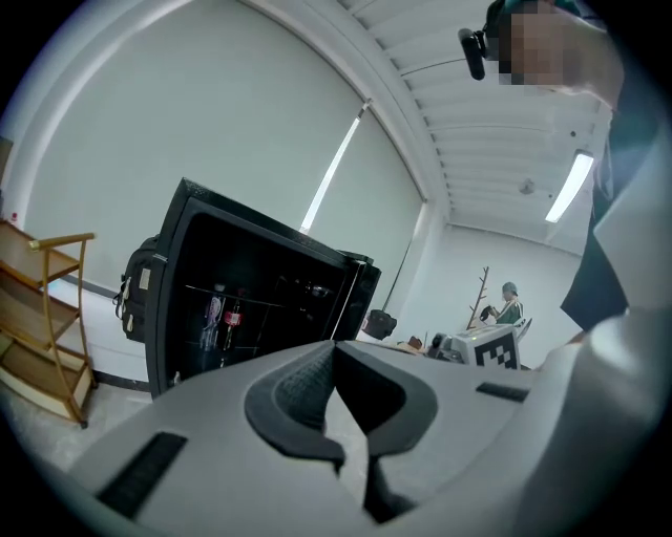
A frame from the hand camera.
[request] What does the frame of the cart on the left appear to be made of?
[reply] It appears to be wood.
[request] Camera-to-spot at pixel column 438, row 196 range?
[reply] 87.2 inches
[request] Is it more than 100 inches from the camera to the spot at pixel column 407, row 145? Yes or no?
[reply] No
[request] So how far away from us is the point at column 233, row 321 in this picture?
[reply] 17.8 inches
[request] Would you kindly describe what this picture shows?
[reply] The fisheye view shows gripper jaws in the foreground, an open black cabinet with a few items inside, a shelved cart on the left, and a person leaning in from the upper right of a white-walled room.
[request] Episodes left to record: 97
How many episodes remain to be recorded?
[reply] 97 episodes
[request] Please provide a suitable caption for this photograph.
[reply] A gripper's camera looks up at a bright room with an open black cabinet and people nearby.
